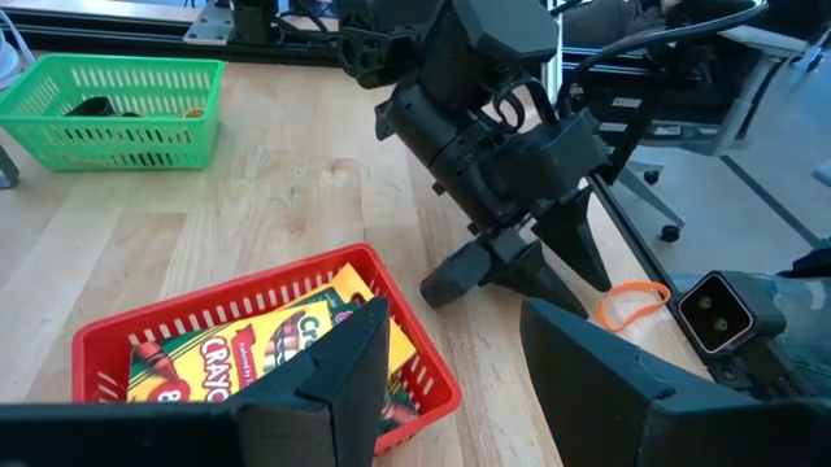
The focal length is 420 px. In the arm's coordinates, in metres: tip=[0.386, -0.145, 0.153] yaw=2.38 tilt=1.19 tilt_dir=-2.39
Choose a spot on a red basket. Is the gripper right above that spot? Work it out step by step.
Red basket: at (247, 297)
Where the gripper would land: below the image
Gap right in the image ≈ -0.091 m
Gap up in the image ≈ 0.082 m
Image right, in the arm's axes = (cos(yaw), sin(yaw)) = (cos(2.38), sin(2.38)) = (-0.724, 0.690)
Image up, in the arm's axes = (-sin(yaw), cos(yaw)) = (-0.690, -0.724)
Move = gap right * image right + gap up * image up = -0.091 * (-0.724, 0.690) + 0.082 * (-0.690, -0.724) = (0.009, -0.122) m
Target = tip + move = (0.386, -0.145) + (0.009, -0.122) = (0.395, -0.267) m
Distance to move = sqrt(0.009^2 + (-0.122)^2) = 0.122 m
Lined up (within 0.02 m)? 0.122 >= 0.02, so no
